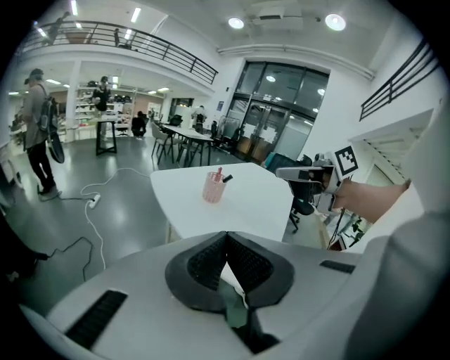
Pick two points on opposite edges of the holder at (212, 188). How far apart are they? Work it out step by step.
True size ≈ 7.4 cm
Edge pixels: (205, 185), (223, 190)
Size in the image = √((223 − 205)² + (190 − 185)²) = 19 px
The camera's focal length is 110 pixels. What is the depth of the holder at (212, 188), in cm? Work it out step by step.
Distance = focal length × true size ÷ size in the image = 110 × 7.4 ÷ 19 = 42.8 cm
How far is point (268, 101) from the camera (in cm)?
336.9
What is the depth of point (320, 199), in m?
0.192
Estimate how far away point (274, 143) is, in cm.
366.1
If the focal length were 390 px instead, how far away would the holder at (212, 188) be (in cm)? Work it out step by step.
Distance = focal length × true size ÷ size in the image = 390 × 7.4 ÷ 19 = 151.9 cm
